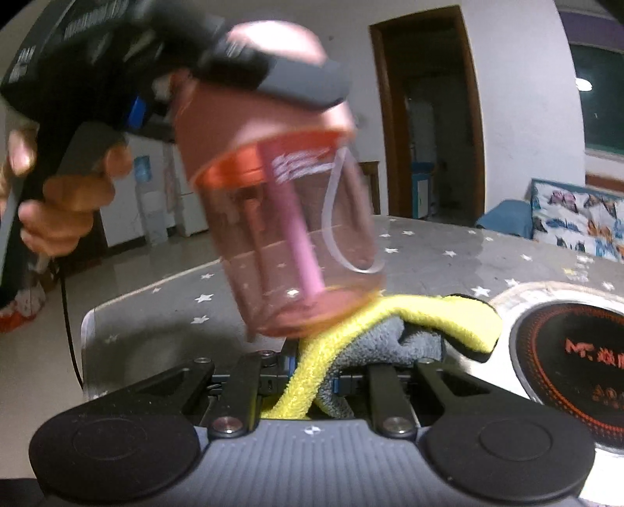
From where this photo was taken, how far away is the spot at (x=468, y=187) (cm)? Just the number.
369.2
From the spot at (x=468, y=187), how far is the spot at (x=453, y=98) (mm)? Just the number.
1362
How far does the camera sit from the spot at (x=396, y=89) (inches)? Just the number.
84.6
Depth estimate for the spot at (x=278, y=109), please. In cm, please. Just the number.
8.6
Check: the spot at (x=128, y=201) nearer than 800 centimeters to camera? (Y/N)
Y.
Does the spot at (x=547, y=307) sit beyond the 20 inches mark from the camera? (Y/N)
N.
